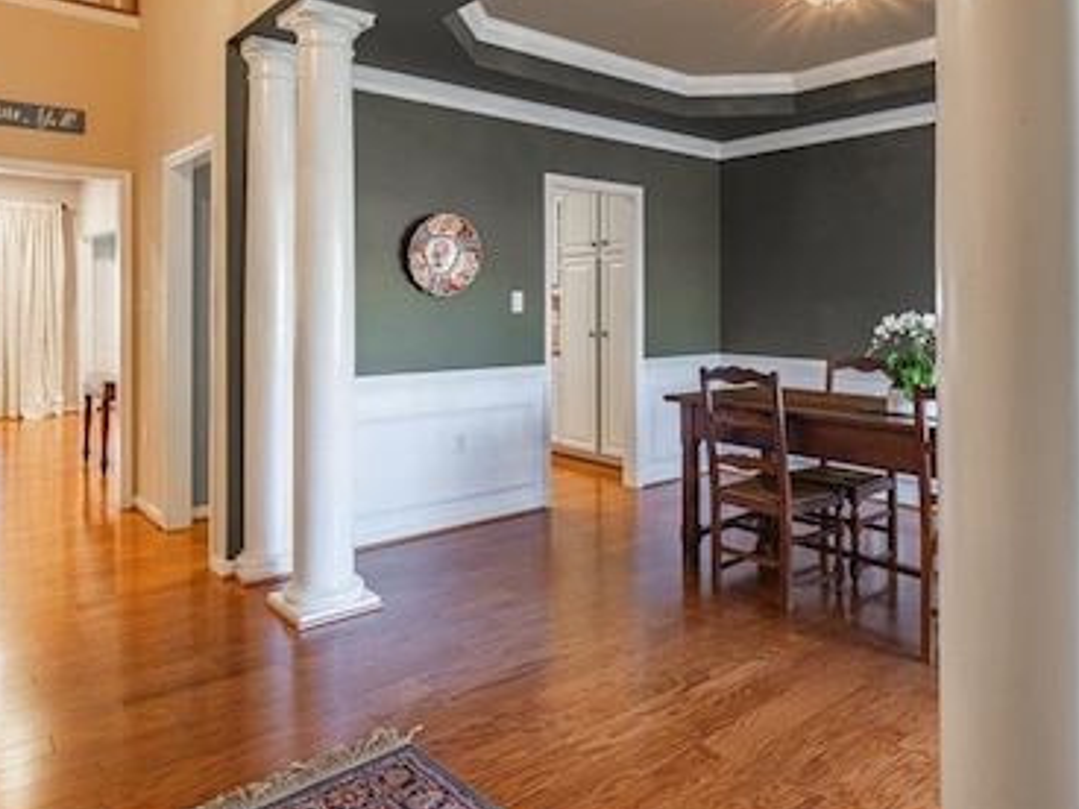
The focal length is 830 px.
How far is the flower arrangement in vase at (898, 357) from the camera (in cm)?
326.8
